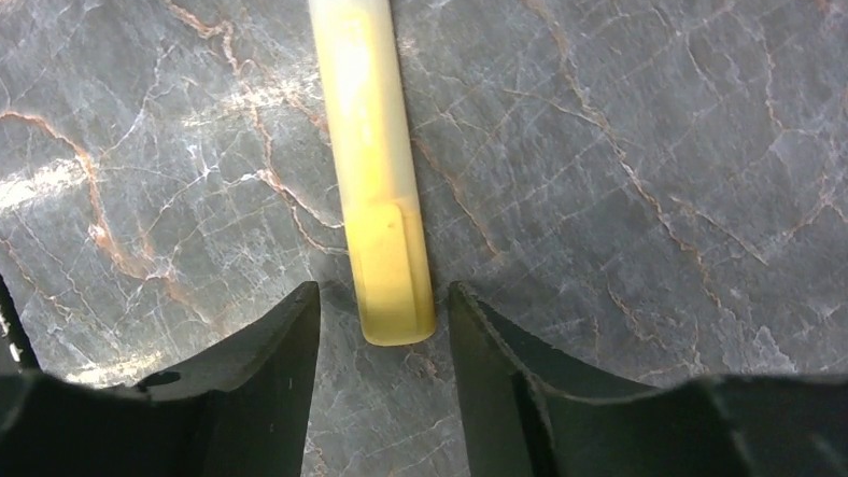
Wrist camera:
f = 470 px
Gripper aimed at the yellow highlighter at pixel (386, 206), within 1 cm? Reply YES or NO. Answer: NO
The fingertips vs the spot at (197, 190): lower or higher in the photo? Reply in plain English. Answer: The fingertips are lower in the photo.
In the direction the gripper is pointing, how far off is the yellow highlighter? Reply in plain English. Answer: Around 1.3 cm to go.
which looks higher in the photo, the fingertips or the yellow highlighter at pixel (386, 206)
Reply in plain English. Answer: In the photo, the yellow highlighter at pixel (386, 206) appears higher than the fingertips.
